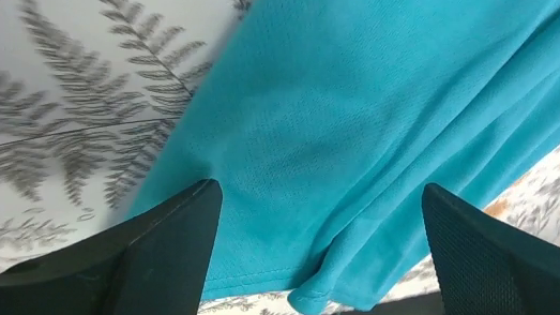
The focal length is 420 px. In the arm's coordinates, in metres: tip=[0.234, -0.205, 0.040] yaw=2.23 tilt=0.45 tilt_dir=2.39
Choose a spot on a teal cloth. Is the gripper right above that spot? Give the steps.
Teal cloth: pixel (444, 24)
Where the gripper would land: (291, 144)
Gap right in the image: about 0.061 m
Gap up in the image: about 0.038 m
Image right, in the arm's axes = (cos(yaw), sin(yaw)) = (cos(2.23), sin(2.23)) = (-0.612, 0.790)
Image up, in the arm's axes = (-sin(yaw), cos(yaw)) = (-0.790, -0.612)
Move = gap right * image right + gap up * image up = 0.061 * (-0.612, 0.790) + 0.038 * (-0.790, -0.612) = (-0.067, 0.025) m
New position = tip + move = (0.234, -0.205) + (-0.067, 0.025) = (0.167, -0.180) m
Length of the move = sqrt((-0.067)^2 + 0.025^2) = 0.072 m
Lined up (within 0.02 m)? 0.072 >= 0.02, so no
